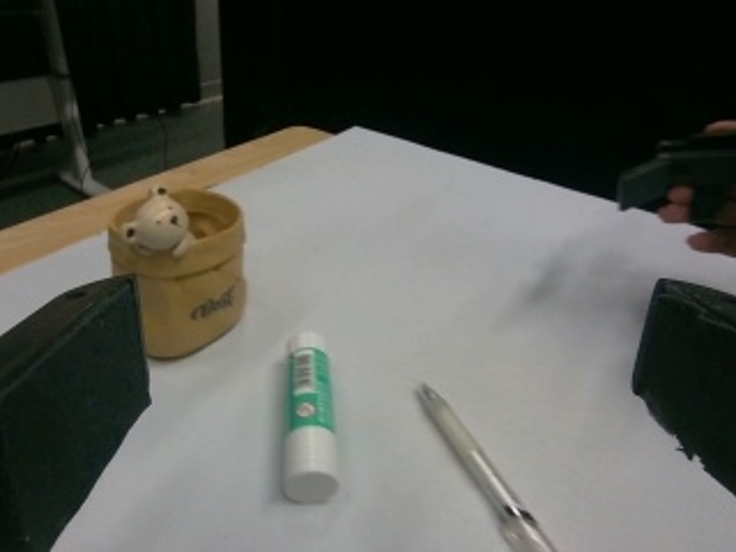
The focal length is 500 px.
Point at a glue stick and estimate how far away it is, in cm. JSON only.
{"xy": [311, 468], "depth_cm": 22.3}
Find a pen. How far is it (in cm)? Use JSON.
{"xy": [507, 502], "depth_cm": 23.7}
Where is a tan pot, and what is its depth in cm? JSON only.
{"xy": [192, 286], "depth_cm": 28.1}
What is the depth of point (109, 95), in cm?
218.3
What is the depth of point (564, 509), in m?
0.241
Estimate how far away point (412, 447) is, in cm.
26.3
